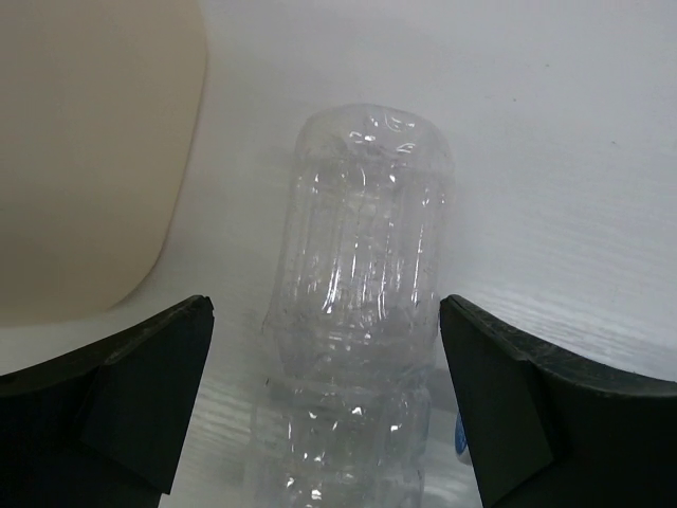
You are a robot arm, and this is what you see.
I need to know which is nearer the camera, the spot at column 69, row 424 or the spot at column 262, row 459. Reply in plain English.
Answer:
That's the spot at column 69, row 424.
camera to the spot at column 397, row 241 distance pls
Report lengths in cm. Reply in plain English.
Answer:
19.2 cm or so.
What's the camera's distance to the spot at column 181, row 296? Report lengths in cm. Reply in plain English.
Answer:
It's roughly 19.7 cm from the lens.
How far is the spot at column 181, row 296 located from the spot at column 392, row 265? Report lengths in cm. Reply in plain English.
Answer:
Roughly 10.1 cm.
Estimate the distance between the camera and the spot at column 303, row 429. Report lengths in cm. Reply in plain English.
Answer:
The depth is 18.0 cm.
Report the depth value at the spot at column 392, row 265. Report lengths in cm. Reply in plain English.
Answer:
The camera is 19.0 cm from the spot at column 392, row 265.
